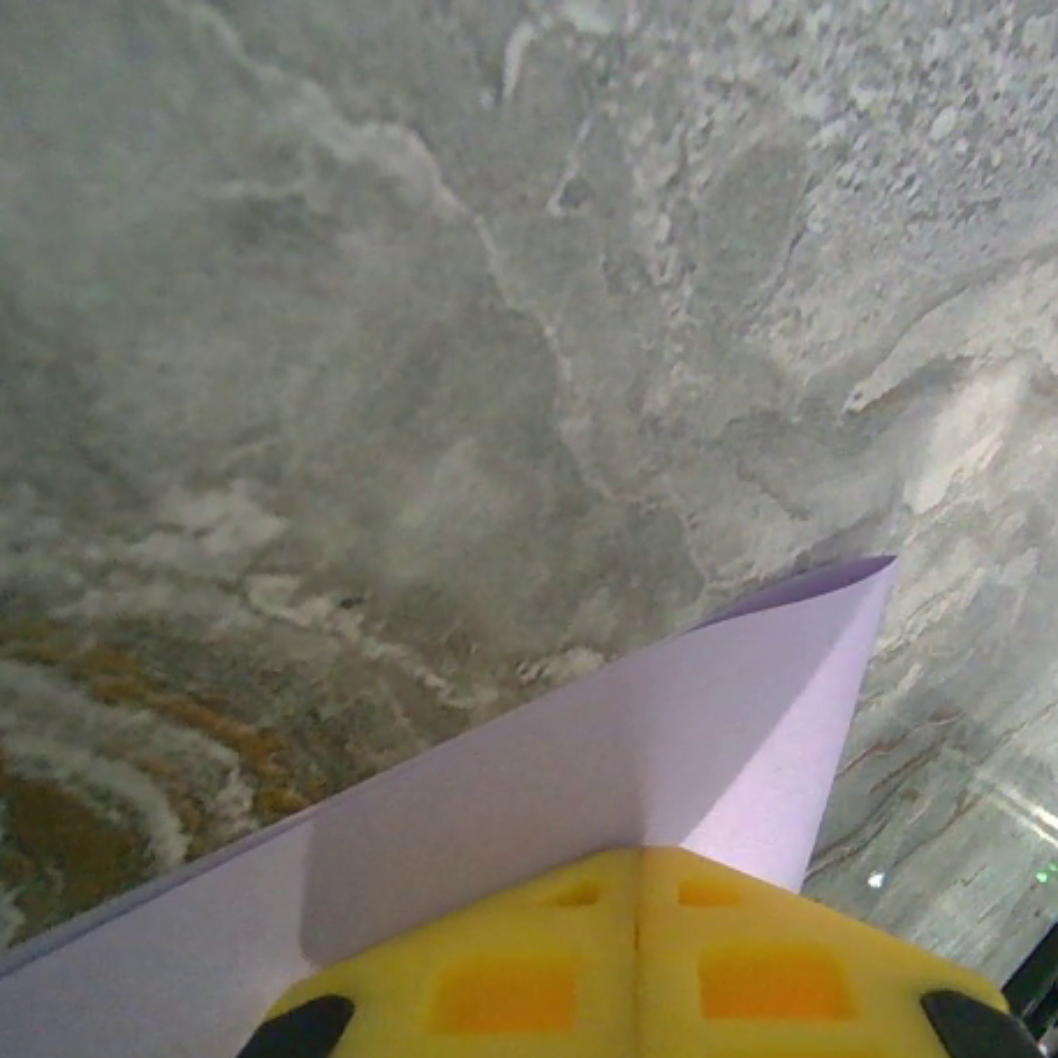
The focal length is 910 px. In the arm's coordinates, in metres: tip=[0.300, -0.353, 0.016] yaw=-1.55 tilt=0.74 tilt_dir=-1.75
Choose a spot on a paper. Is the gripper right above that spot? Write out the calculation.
Paper: pixel (700, 741)
Where the gripper would land: (618, 889)
Gap right in the image: about 0.010 m
Gap up in the image: about 0.015 m
Image right, in the arm's axes = (cos(yaw), sin(yaw)) = (cos(-1.55), sin(-1.55)) = (0.021, -1.000)
Image up, in the arm's axes = (-sin(yaw), cos(yaw)) = (1.000, 0.021)
Move = gap right * image right + gap up * image up = 0.010 * (0.021, -1.000) + 0.015 * (1.000, 0.021) = (0.015, -0.010) m
Goal = tip + move = (0.300, -0.353) + (0.015, -0.010) = (0.315, -0.363) m
Distance to move = sqrt(0.015^2 + (-0.010)^2) = 0.018 m
Lined up (within 0.02 m)? 0.018 < 0.02, so yes
